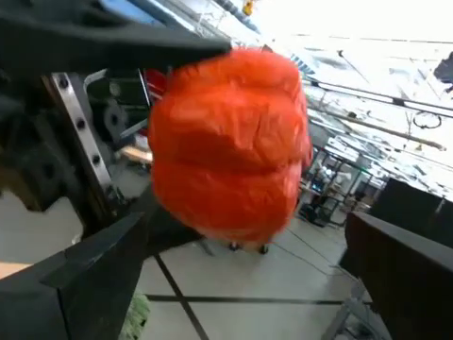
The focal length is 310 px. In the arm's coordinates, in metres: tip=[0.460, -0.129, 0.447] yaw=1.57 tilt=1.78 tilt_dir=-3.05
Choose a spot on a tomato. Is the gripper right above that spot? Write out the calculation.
Tomato: pixel (229, 146)
Where the gripper would land: (245, 223)
Gap right in the image ≈ -0.017 m
Gap up in the image ≈ -0.001 m
Image right, in the arm's axes = (cos(yaw), sin(yaw)) = (cos(1.57), sin(1.57)) = (0.001, 1.000)
Image up, in the arm's axes = (-sin(yaw), cos(yaw)) = (-1.000, 0.001)
Move = gap right * image right + gap up * image up = -0.017 * (0.001, 1.000) + (-0.001) * (-1.000, 0.001) = (0.001, -0.017) m
New position = tip + move = (0.460, -0.129) + (0.001, -0.017) = (0.461, -0.146) m
Length of the move = sqrt(0.001^2 + (-0.017)^2) = 0.017 m
Lined up (within 0.02 m)? 0.017 < 0.02, so yes
